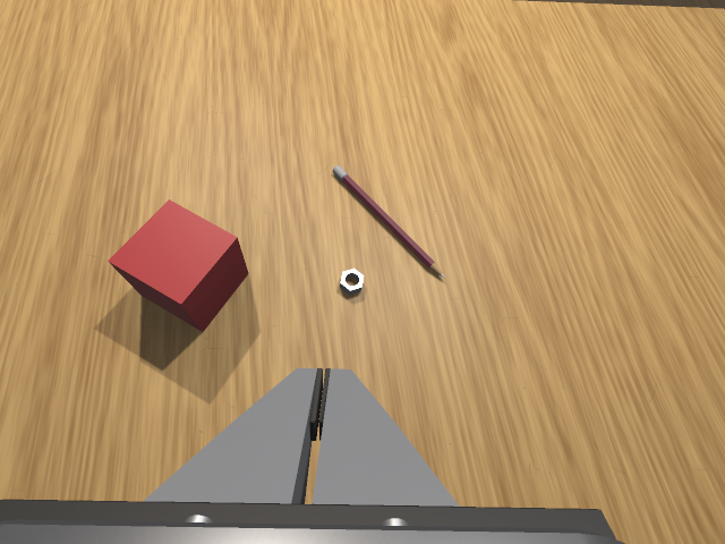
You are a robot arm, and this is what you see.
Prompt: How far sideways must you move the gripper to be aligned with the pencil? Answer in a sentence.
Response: The arm's lateral step to align the jaws with the pencil is 30mm to the right.

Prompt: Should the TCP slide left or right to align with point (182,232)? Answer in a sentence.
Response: Compared with the jaws, point (182,232) is off to the left.

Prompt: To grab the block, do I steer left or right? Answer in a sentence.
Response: With respect to the fingers, the block is located on the left.

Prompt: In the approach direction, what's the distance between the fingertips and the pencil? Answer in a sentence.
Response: The forward offset of the pencil from the gripper's fingertips along the approach axis is 210mm.

